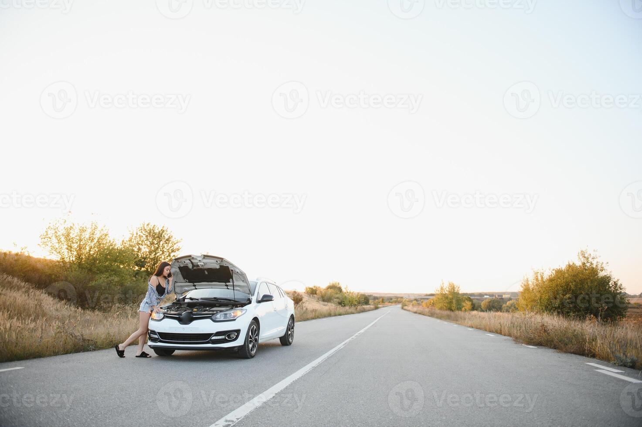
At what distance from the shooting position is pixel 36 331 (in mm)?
9070

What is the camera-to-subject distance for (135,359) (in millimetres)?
7992

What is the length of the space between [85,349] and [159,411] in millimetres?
5883

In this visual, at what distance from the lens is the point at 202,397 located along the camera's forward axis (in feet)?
16.5

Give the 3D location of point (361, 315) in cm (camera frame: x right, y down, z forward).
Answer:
(437, 1085, 4381)

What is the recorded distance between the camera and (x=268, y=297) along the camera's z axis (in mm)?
9703

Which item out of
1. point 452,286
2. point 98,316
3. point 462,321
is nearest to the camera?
point 98,316

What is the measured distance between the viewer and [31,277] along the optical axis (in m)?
23.5

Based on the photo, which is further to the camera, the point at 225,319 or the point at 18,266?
the point at 18,266

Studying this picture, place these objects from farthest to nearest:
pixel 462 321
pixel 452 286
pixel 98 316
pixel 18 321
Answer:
pixel 452 286
pixel 462 321
pixel 98 316
pixel 18 321

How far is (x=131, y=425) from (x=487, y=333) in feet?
54.4

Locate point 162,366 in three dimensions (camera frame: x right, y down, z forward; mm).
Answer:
(-2836, 2731, 7344)

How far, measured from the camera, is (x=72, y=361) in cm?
746

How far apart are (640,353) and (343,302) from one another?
67.7m

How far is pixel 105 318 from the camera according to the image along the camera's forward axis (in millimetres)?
14617

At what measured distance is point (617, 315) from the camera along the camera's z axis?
24094mm

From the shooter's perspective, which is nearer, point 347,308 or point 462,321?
point 462,321

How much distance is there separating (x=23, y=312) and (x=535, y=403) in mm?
15520

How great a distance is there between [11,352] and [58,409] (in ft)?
14.6

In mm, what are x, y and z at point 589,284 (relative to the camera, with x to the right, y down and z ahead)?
(16016, 4218, 24469)

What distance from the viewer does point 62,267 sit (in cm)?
2277

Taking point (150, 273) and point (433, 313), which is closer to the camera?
point (150, 273)

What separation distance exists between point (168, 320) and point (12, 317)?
7808mm
